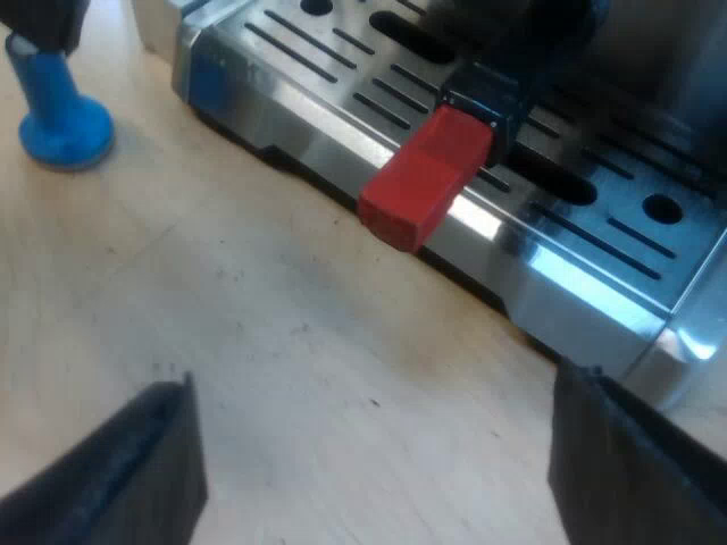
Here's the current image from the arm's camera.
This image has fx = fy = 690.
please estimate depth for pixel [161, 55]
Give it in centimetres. 44.6 centimetres
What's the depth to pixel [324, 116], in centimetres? 35.5 centimetres
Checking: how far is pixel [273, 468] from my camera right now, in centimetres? 30.6 centimetres
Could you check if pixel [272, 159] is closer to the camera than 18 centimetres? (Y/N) N
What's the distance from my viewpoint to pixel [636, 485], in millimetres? 87 millimetres
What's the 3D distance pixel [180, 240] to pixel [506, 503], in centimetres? 21.1 centimetres
